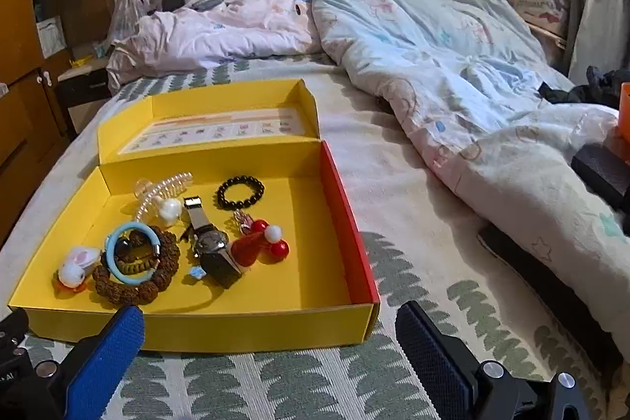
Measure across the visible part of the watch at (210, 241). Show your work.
Physical size ≈ 3.7 cm
Edge pixels: (193, 248), (227, 235)
Apparent size = √((227 - 193)² + (248 - 235)²) = 36 px
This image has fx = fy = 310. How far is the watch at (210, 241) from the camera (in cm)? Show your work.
Distance from the camera = focal length · physical size / apparent size = 310 · 3.7 / 36 = 31.9 cm
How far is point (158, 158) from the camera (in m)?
0.395
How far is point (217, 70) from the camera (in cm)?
80.4
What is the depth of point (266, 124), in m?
0.465
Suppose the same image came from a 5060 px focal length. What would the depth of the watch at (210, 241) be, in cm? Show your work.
Distance from the camera = focal length · physical size / apparent size = 5060 · 3.7 / 36 = 520.1 cm
